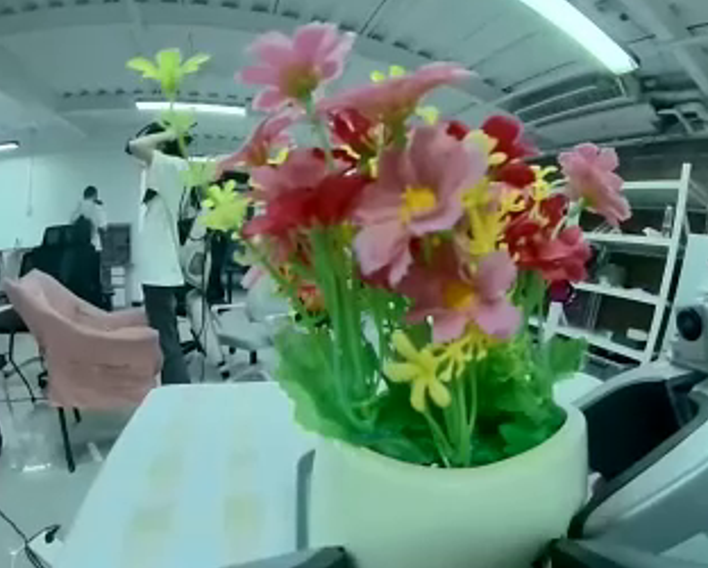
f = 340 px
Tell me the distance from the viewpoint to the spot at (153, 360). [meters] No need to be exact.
1.60m
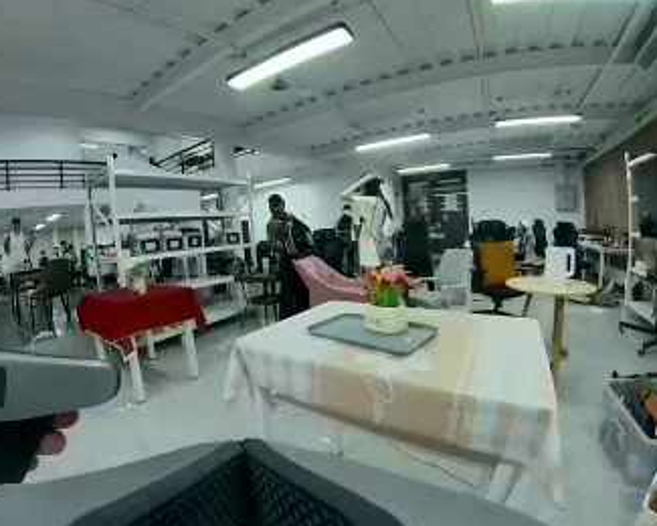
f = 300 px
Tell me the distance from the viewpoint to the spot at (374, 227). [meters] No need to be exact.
2.67m
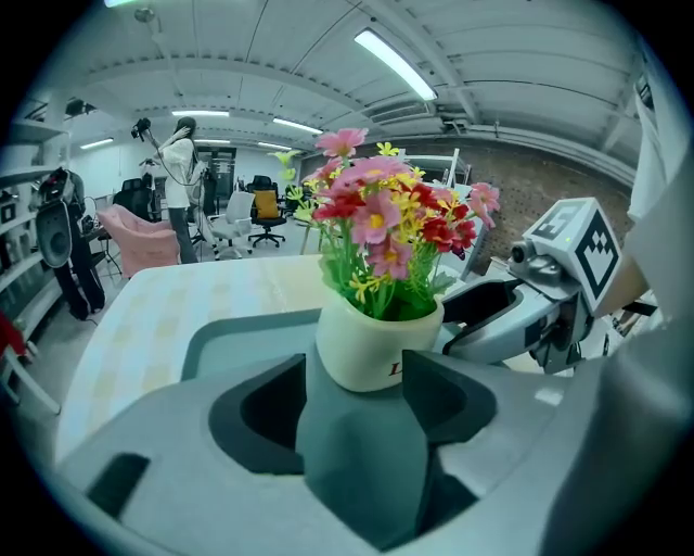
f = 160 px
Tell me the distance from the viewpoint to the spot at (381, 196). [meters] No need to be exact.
0.07m
